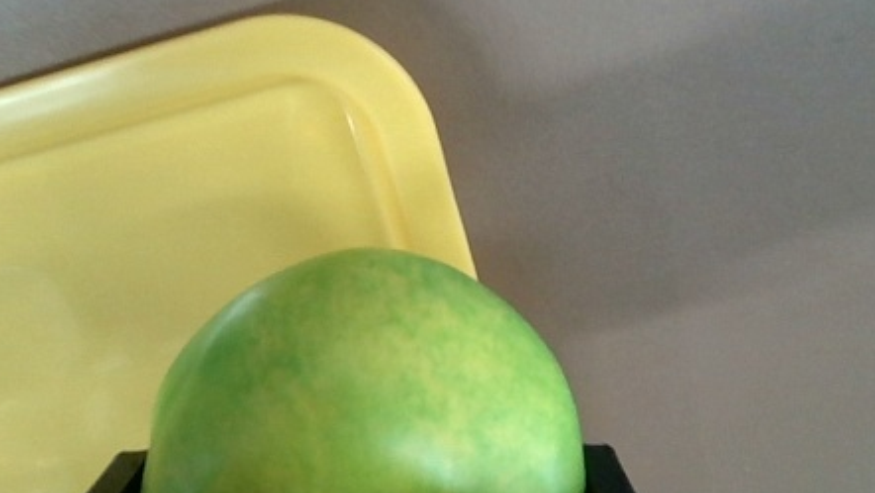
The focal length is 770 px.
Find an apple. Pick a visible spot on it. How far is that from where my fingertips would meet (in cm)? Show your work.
Where the fingertips would meet: at (365, 468), depth: about 16.4 cm
Apple: at (365, 468), depth: about 11.3 cm
Forward = object depth - fingertip depth = 11.3 - 16.4 = -5.1 cm
Right of the fingertips: about 0.3 cm
Down from the fingertips: about -1.9 cm
Total distance = sqrt(forward^2 + right^2 + down^2) = sqrt((-5.1)^2 + 0.3^2 + (-1.9)^2) = 5.5 cm
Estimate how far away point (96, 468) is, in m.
0.271
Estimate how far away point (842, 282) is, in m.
0.239
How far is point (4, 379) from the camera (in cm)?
25.4
